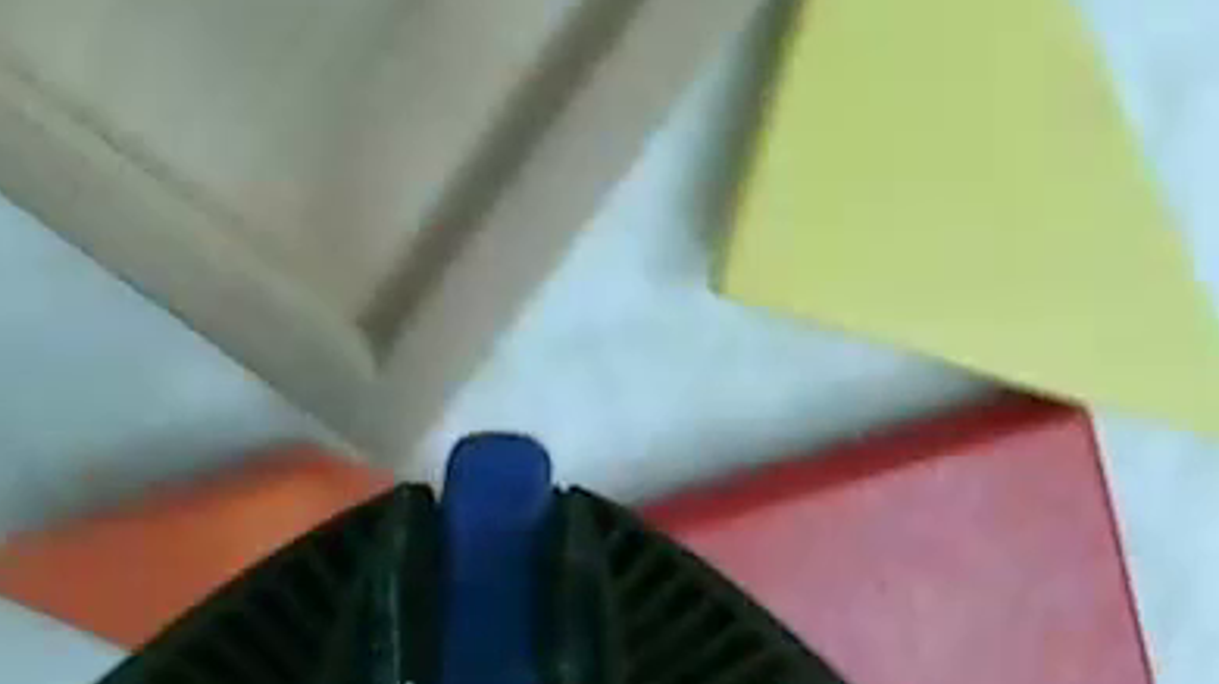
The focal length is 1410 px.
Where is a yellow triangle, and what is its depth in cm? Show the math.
Location: (948, 198)
Endpoints: (723, 272), (1114, 98)
Apparent span = sqrt((1114 - 723)^2 + (272 - 98)^2) = 428 px
True span ≈ 4.6 cm
Depth = focal length * true span / apparent span = 1410 * 4.6 / 428 = 15.2 cm
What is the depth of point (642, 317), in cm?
17.2
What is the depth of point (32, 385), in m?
0.177
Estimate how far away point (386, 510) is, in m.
0.126
